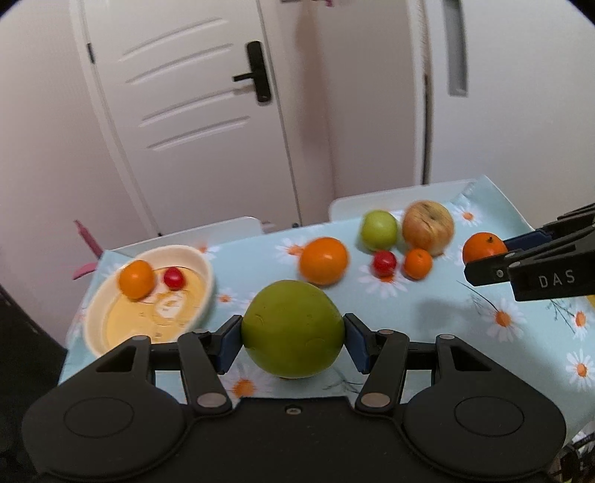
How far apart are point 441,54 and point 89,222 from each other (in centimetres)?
121.4

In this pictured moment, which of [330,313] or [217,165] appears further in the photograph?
[217,165]

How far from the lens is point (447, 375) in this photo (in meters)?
0.066

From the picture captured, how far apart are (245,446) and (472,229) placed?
43.2cm

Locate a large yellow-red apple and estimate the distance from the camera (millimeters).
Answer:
(428,226), 299 millimeters

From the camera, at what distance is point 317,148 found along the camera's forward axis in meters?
1.202

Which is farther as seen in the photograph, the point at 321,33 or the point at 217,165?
the point at 217,165

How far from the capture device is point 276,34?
0.845 metres

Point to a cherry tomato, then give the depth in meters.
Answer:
(174, 278), 0.343 meters

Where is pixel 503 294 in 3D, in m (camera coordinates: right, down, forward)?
(0.255, 0.045, 0.264)

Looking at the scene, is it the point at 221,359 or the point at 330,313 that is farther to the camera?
the point at 330,313

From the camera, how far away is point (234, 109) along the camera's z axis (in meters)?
1.041

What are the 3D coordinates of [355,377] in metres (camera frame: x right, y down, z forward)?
(0.057, 0.111, 0.235)

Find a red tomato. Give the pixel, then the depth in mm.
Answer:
(385, 262), 311 mm

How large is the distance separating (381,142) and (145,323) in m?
0.590

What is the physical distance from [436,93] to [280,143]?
895 millimetres

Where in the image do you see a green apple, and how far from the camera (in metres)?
(292, 328), 0.122 metres

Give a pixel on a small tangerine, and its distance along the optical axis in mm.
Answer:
(418, 263), 297 mm

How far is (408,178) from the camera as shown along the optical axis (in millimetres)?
492

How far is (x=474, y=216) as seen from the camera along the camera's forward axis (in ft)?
1.243

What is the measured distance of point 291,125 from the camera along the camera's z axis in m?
1.121

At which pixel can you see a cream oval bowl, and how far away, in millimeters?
[111, 293], 350 millimeters

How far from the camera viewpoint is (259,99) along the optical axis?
101.5 cm
